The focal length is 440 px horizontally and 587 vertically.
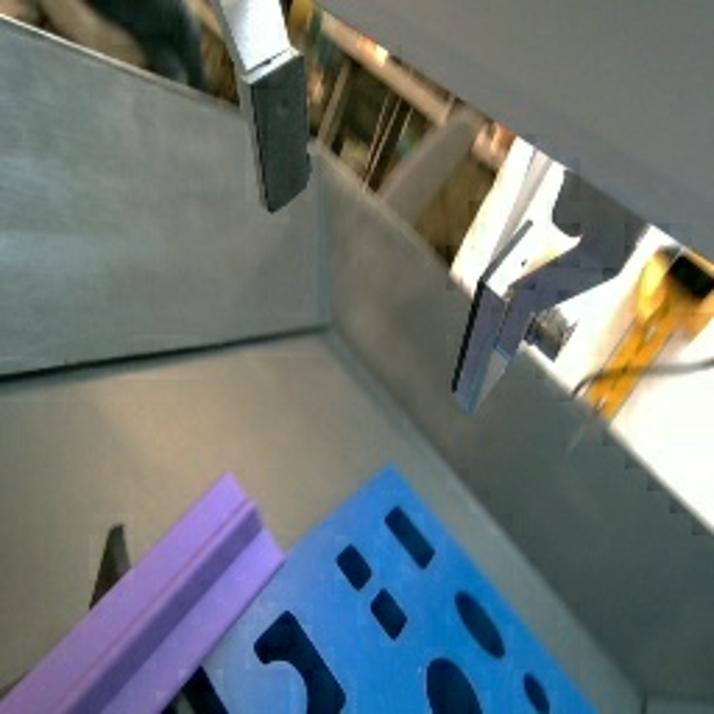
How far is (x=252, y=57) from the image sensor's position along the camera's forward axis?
5.32 inches

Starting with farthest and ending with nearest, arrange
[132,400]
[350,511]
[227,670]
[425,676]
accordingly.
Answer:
[132,400]
[350,511]
[425,676]
[227,670]

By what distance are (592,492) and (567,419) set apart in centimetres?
6.5

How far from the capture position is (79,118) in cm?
37.1

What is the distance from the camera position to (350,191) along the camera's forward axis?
627 mm

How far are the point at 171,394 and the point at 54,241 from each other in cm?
13.1

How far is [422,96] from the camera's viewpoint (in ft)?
6.07

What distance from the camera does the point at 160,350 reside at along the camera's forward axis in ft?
1.35

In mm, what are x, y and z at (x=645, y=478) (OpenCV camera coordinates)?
(318, 98, 462)

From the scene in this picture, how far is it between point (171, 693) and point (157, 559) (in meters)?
0.04

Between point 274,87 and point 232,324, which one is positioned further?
point 232,324

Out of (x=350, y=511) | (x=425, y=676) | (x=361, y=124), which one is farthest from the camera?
(x=361, y=124)

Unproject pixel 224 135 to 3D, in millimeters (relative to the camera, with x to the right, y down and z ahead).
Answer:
(-145, -194, 504)

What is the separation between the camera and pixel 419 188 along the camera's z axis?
4.248ft

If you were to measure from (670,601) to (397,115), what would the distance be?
236.3 centimetres

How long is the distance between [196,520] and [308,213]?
1.541ft

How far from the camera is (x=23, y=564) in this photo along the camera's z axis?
0.25 metres

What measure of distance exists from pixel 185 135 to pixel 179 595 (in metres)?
0.39

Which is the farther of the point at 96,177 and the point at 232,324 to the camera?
the point at 232,324

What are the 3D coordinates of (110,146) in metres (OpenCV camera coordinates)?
(-0.216, -0.143, 0.391)

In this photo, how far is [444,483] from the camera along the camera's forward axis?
53.1cm

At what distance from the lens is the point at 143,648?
0.555 ft

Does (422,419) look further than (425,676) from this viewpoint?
Yes
